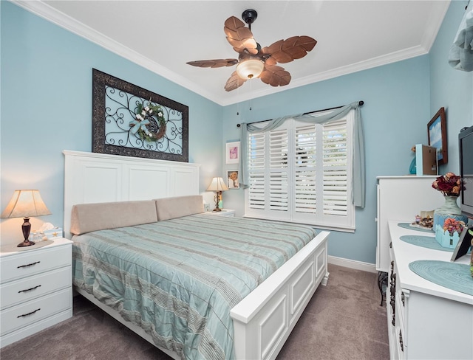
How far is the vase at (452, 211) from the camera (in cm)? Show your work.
Edges: (457, 197), (434, 231)
True span ≈ 28.0 cm
Span in pixels = √((457 − 434)² + (231 − 197)²) = 41 px
Focal length ≈ 210 px
Depth = focal length × true span / span in pixels = 210 × 28.0 / 41 = 143.4 cm
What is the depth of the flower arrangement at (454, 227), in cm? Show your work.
Edges: (442, 226), (464, 226)
True span ≈ 13.1 cm
Span in pixels = 464 − 442 = 22 px
Depth = focal length × true span / span in pixels = 210 × 13.1 / 22 = 125.0 cm
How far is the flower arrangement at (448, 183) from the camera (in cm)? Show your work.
Edges: (431, 184), (460, 184)
True span ≈ 20.0 cm
Span in pixels = 460 − 431 = 29 px
Depth = focal length × true span / span in pixels = 210 × 20.0 / 29 = 144.8 cm
